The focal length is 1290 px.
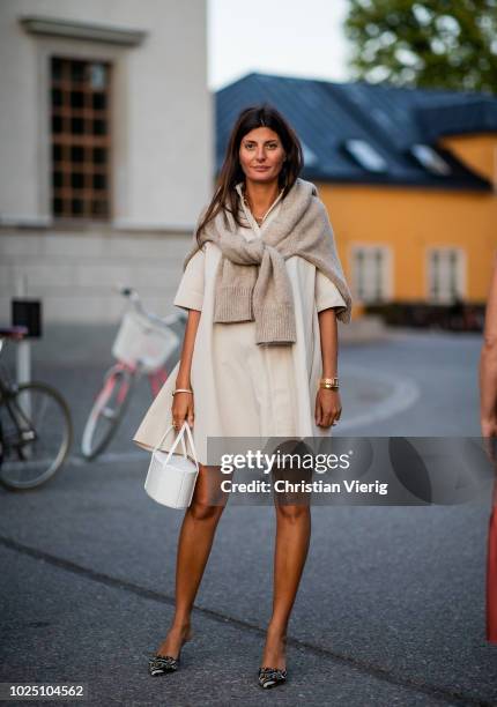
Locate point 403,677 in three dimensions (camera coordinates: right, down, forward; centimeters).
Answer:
(53, 111, 444)

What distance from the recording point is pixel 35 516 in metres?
7.62

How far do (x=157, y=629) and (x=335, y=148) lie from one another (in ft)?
105

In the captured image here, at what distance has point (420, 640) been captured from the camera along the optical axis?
491cm

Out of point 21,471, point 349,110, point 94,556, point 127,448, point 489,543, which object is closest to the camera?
point 489,543

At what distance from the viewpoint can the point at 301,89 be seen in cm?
3750

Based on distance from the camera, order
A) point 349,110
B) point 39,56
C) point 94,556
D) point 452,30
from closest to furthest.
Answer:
point 94,556 → point 39,56 → point 349,110 → point 452,30

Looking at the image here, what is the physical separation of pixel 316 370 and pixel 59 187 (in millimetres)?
13980

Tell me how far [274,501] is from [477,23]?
4309 cm

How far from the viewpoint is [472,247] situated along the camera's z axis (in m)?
39.0

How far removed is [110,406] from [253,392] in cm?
582

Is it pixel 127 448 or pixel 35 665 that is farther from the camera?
pixel 127 448

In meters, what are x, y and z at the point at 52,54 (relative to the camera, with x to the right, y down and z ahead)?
(-2.63, -4.00, 17.34)

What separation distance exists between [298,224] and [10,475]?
4639mm

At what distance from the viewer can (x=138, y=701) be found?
13.5 ft

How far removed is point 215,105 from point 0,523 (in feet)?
94.0

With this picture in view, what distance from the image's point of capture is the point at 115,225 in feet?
58.7

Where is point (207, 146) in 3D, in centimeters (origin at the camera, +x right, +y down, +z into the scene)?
(-58, -295, 1838)

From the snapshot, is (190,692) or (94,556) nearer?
(190,692)

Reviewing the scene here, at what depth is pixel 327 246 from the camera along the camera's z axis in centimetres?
444

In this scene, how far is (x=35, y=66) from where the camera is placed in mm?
17172

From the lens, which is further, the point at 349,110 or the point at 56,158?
the point at 349,110

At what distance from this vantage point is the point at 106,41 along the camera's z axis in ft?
57.7
